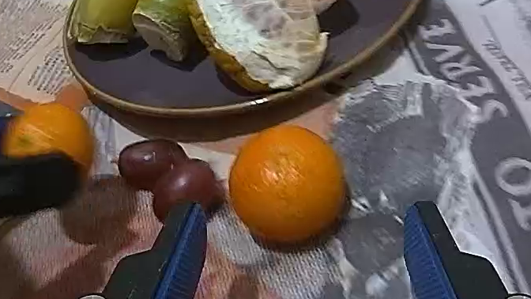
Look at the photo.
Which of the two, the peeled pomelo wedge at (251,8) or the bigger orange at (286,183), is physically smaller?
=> bigger orange
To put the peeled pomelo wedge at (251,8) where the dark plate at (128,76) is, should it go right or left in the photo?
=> left
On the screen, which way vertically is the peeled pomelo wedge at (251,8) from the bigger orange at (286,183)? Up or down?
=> up
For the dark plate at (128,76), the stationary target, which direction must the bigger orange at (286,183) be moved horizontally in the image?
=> left
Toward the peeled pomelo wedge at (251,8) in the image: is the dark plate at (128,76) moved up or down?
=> up
